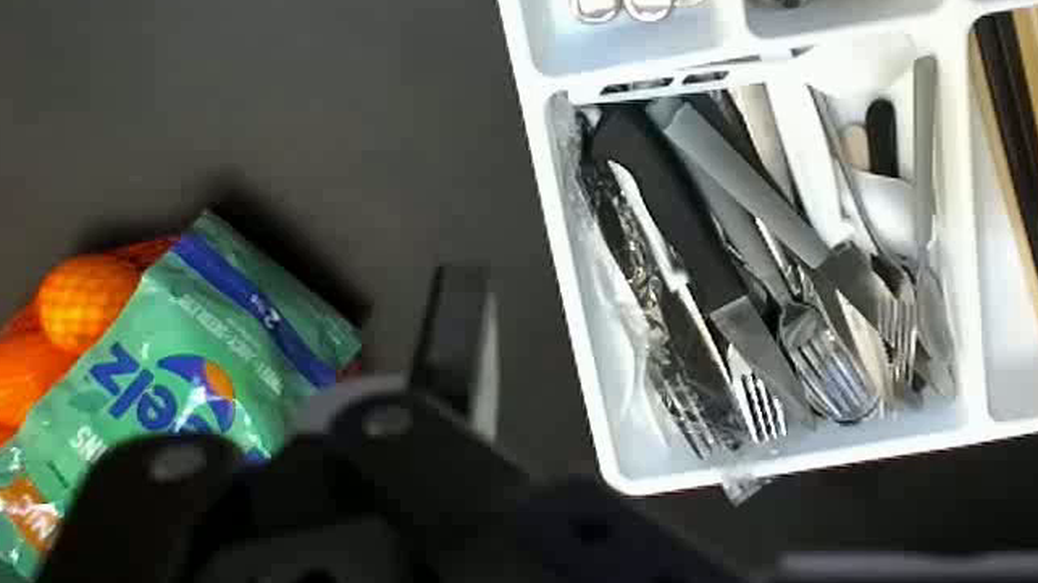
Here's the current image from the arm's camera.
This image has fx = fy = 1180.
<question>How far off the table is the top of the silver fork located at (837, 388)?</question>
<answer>1.4 inches.</answer>
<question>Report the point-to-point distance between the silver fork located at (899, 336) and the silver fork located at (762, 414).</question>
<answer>3.1 inches.</answer>
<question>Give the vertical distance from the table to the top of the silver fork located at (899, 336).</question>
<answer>1.5 inches.</answer>
